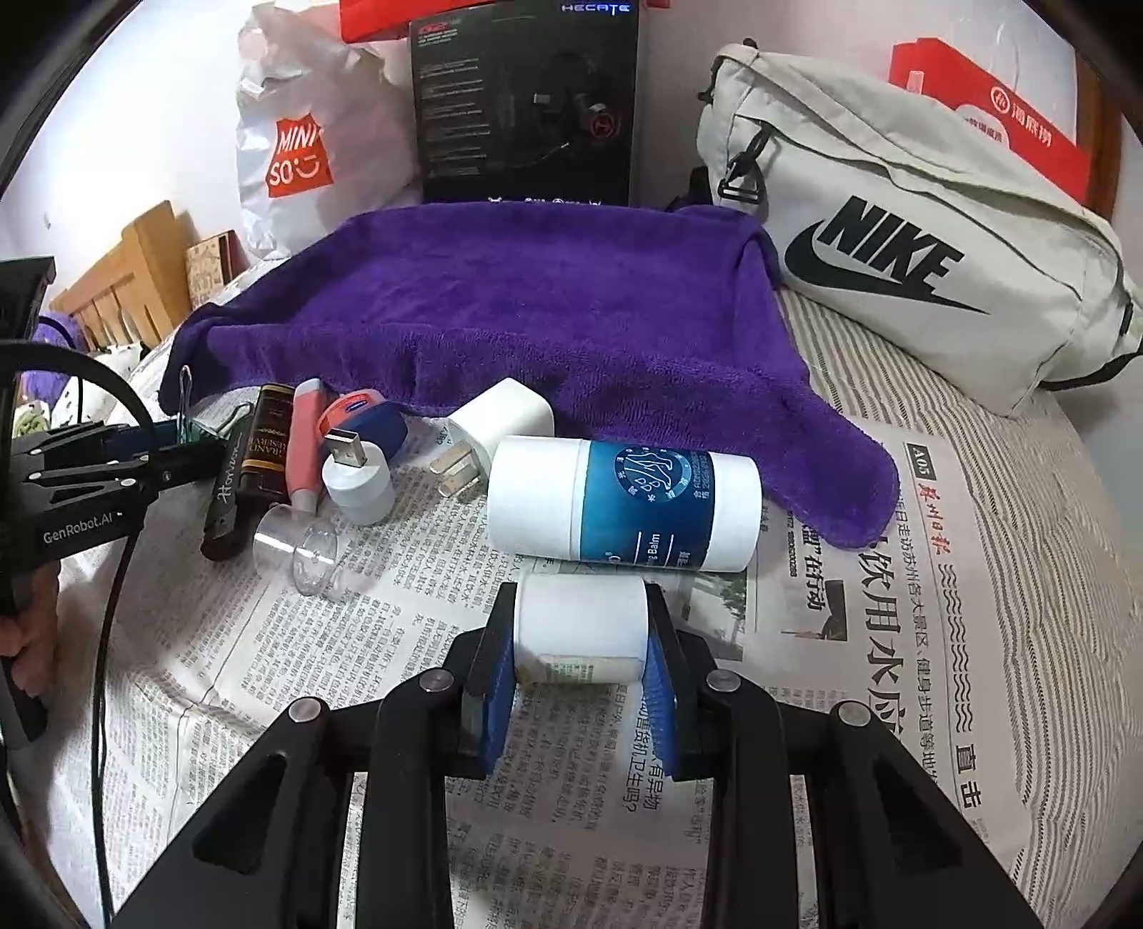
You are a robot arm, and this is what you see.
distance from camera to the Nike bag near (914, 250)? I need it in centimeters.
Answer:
Approximately 18.2 cm.
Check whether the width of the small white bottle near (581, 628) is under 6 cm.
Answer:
Yes
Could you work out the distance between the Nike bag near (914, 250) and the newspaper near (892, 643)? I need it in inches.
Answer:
Just about 9.1 in.
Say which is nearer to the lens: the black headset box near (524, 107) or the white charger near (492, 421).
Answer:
Looks like the white charger.
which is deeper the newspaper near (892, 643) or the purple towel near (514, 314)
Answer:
The purple towel is further.
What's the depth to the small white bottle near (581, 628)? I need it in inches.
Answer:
Roughly 3.8 in from the viewpoint.
